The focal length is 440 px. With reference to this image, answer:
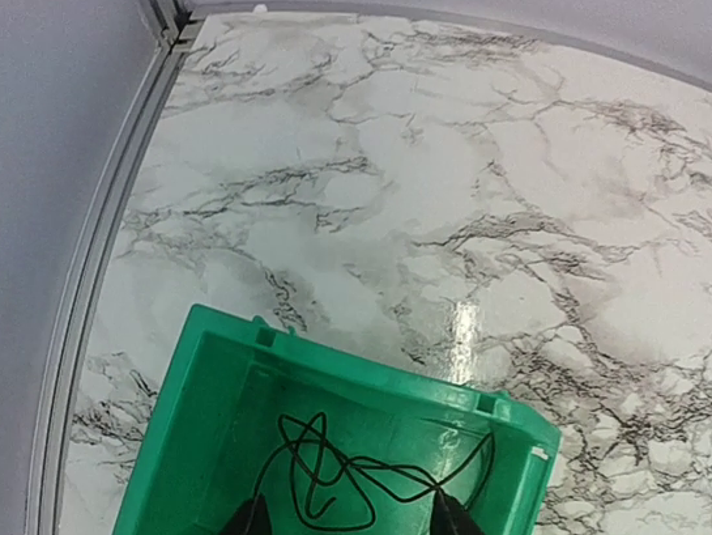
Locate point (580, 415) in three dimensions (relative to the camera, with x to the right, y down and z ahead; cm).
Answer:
(13.3, 8.5, 22.7)

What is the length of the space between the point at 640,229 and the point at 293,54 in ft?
0.964

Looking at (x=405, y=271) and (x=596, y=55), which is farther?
(x=596, y=55)

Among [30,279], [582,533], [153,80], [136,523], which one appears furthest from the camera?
[153,80]

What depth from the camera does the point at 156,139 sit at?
30.1 centimetres

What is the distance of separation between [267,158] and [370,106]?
8.3 centimetres

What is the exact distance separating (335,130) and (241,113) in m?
0.073

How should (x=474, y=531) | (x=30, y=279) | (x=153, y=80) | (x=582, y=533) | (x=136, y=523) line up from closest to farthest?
(x=474, y=531), (x=136, y=523), (x=582, y=533), (x=30, y=279), (x=153, y=80)

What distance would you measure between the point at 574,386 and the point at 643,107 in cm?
24.9

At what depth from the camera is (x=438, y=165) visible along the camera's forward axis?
11.20 inches

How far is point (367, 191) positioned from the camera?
27.8 centimetres

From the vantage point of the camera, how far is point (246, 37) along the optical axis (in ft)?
1.099

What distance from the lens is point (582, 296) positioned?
9.91 inches

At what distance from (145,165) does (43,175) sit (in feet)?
0.274

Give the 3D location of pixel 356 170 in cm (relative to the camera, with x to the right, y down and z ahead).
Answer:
(0.0, -6.3, 28.4)

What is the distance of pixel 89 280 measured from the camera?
0.279 m

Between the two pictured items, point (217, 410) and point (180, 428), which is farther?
point (217, 410)

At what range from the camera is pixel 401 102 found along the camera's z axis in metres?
0.304

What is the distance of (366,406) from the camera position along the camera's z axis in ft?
0.749

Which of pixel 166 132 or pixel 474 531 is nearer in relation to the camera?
pixel 474 531

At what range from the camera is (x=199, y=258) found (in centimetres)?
26.5

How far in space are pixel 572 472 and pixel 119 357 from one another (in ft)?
0.927

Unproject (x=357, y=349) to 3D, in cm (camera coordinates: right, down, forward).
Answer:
(0.1, 4.6, 24.4)
